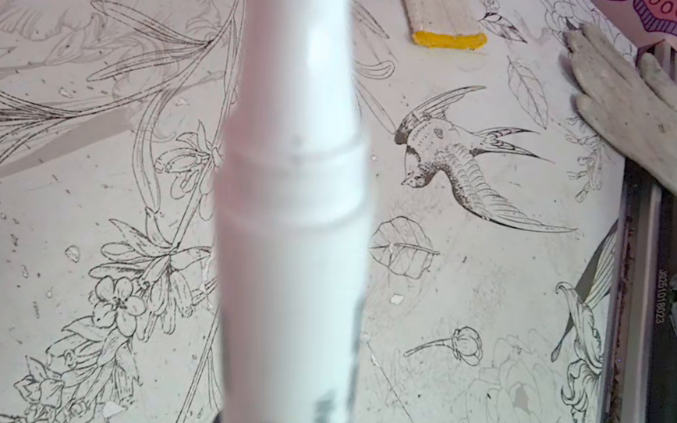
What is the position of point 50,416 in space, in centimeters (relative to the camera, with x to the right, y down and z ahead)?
(-10.5, 6.8, 18.9)

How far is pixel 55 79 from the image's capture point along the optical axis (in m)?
0.22

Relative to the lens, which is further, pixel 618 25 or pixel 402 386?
pixel 618 25

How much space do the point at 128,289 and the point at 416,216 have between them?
0.554ft

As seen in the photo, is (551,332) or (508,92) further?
(508,92)

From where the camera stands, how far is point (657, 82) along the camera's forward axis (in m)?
0.54

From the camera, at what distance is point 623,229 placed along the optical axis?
0.43 metres

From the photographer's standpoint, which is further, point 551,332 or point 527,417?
point 551,332

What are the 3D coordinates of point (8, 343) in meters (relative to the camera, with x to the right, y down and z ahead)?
(-0.121, 0.045, 0.187)

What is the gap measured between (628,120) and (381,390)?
0.35 metres

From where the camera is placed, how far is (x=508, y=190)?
14.56 inches

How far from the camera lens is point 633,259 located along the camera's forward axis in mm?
423

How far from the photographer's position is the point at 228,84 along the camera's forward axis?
272mm

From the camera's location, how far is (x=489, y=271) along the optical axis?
33.7cm

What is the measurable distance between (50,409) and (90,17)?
16.4 centimetres

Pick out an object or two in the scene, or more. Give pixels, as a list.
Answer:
- white pen (295, 187)

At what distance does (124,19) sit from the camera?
249mm

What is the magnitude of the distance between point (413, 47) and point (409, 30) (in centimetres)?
1.4
